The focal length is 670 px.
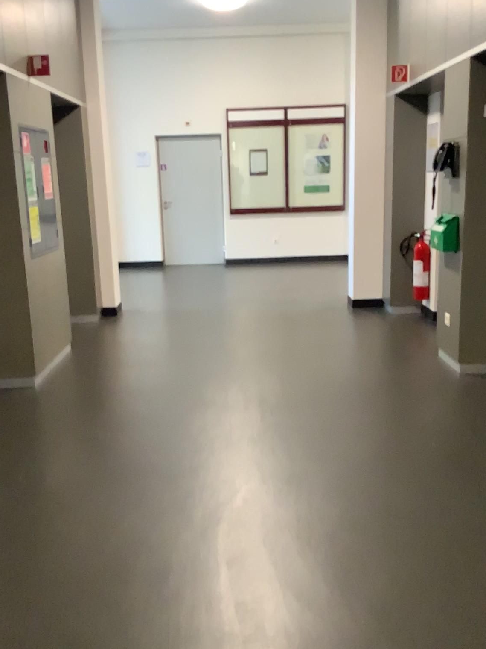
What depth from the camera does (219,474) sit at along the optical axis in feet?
10.6

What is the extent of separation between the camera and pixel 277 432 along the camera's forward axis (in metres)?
3.74

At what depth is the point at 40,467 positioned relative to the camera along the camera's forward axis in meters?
3.37

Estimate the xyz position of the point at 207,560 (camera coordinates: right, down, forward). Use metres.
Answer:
(-0.13, 0.88, 2.53)

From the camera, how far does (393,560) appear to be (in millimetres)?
2499

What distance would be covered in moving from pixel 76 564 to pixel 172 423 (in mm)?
1446

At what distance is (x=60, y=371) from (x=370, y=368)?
7.51 feet

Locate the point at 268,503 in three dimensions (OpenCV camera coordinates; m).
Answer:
(0.11, 0.78, 2.95)

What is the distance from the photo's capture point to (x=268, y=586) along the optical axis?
237 cm

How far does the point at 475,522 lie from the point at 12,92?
3.80m

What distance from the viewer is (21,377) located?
4720mm

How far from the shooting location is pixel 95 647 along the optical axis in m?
2.08

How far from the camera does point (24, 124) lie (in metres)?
4.74

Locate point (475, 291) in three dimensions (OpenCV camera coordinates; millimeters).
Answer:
(1586, -224, 4589)

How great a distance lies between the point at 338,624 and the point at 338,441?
4.85 ft

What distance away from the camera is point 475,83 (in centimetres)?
438
